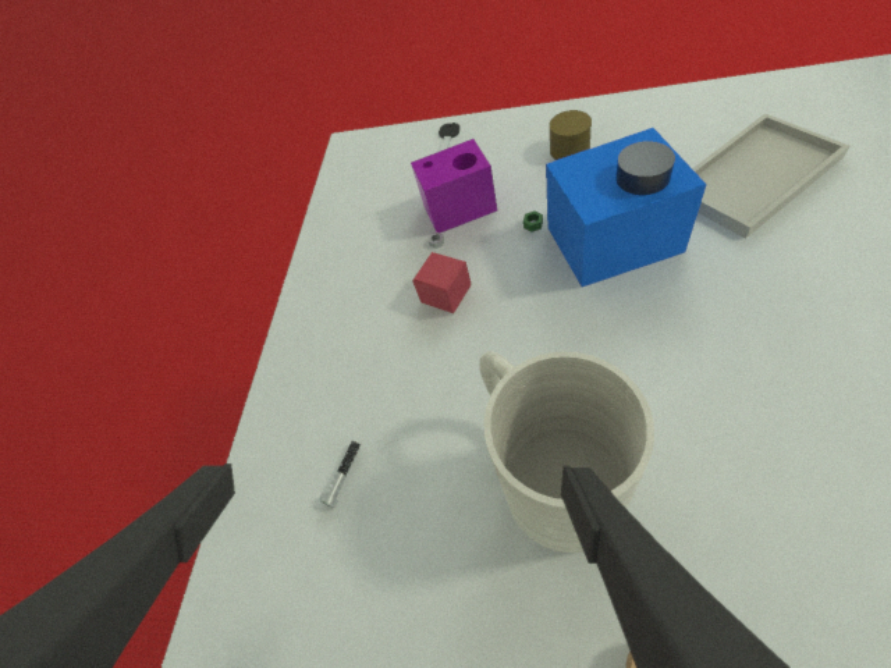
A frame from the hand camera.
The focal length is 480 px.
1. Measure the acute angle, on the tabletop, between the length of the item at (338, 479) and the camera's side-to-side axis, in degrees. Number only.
69
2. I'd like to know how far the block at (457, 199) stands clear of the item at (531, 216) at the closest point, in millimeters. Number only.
30
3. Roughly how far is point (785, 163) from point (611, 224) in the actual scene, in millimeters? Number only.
199
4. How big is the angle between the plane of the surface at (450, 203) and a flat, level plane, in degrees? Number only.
90
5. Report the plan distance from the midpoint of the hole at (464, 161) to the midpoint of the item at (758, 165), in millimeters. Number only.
242
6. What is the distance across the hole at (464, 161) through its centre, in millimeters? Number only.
22
